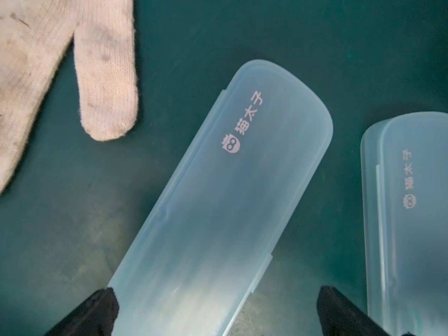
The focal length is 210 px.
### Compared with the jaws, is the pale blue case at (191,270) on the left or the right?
Left.

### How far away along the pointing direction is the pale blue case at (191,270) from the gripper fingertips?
0.022 metres.

